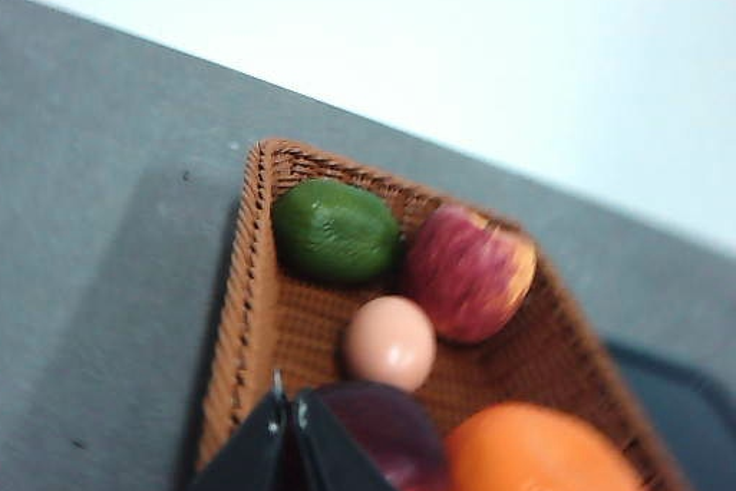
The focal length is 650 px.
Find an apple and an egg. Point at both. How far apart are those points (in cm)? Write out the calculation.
Apple: at (469, 267), depth ≈ 35.0 cm
Egg: at (389, 339), depth ≈ 30.2 cm
Offset in the image plane ≈ 6.0 cm
Depth offset = 35.0 − 30.2 = 4.8 cm
Straight-line distance = √(offset in the image plane² + depth offset²) = √(6.0² + 4.8²) = 7.7 cm
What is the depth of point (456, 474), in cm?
23.9
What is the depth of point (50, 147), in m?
0.429
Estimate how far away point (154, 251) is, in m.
0.372
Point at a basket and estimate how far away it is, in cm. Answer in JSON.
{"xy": [284, 322], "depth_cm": 34.5}
